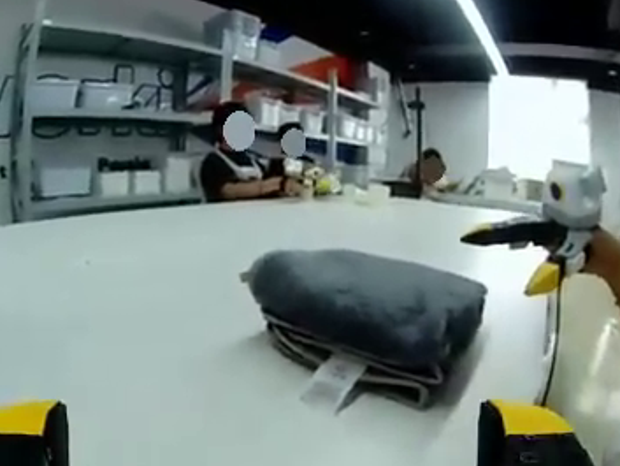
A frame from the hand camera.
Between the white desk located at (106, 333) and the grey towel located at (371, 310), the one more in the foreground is the grey towel.
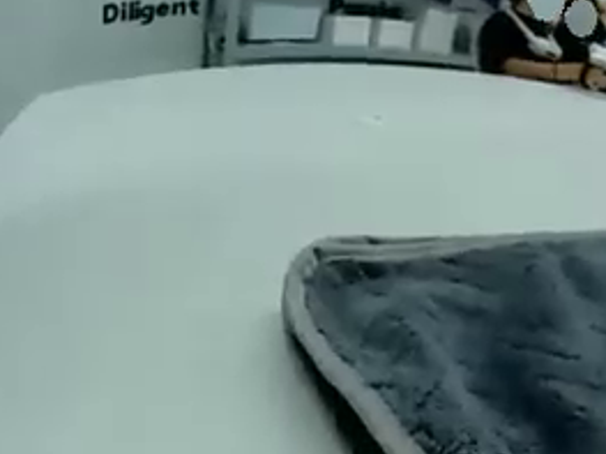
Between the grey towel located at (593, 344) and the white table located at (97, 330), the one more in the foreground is the grey towel.
